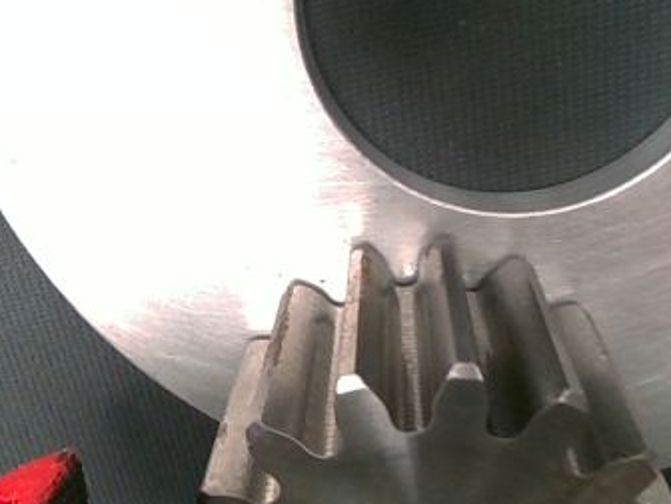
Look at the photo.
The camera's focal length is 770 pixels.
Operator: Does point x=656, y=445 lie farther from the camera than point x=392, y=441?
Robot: yes
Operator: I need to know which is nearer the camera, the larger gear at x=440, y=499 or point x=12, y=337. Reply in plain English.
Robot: The larger gear at x=440, y=499 is closer.
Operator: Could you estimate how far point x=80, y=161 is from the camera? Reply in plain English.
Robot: It's roughly 0.096 metres from the lens.
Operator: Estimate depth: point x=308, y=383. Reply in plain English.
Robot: Depth: 0.083 metres.
